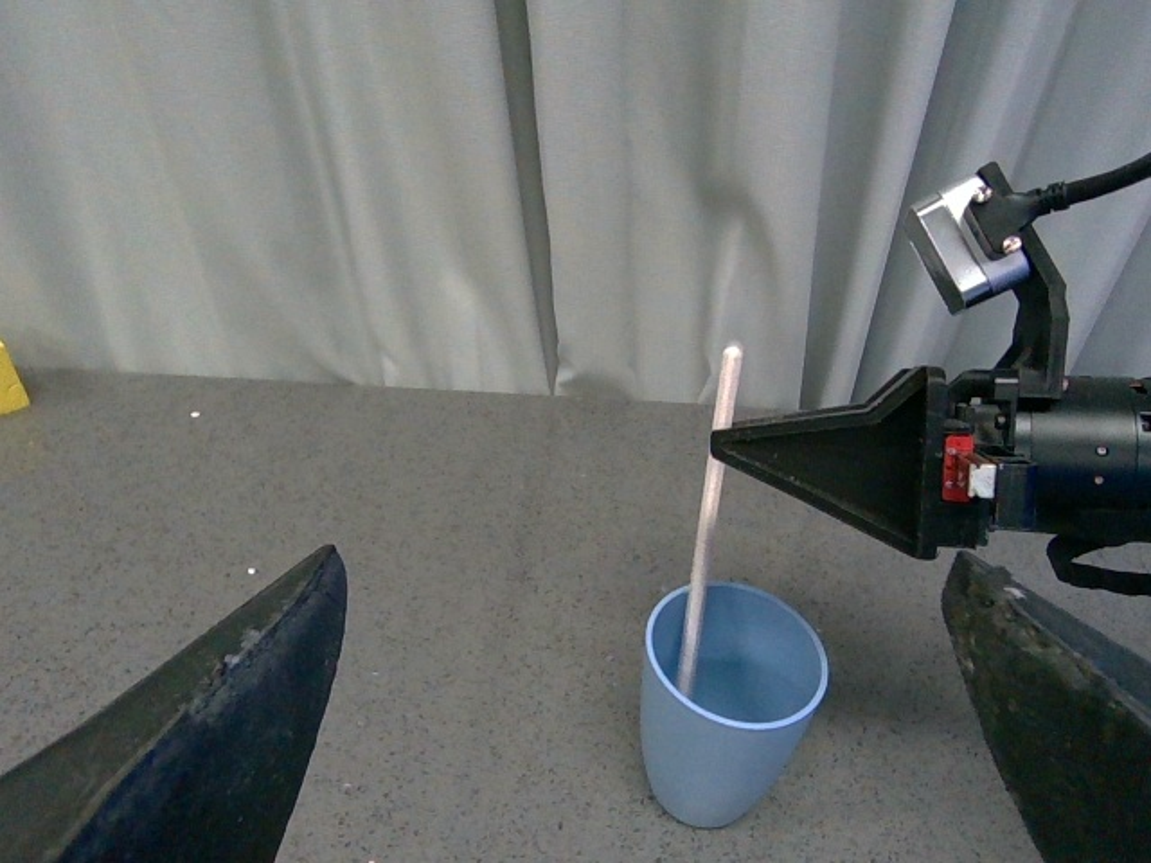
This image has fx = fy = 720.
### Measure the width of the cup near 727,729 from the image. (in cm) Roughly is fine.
8 cm.

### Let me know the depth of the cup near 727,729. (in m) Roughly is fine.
0.28 m.

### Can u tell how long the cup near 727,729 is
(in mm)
116 mm.

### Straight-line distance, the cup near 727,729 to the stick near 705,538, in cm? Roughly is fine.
8 cm.

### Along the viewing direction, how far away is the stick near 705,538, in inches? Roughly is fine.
12 in.

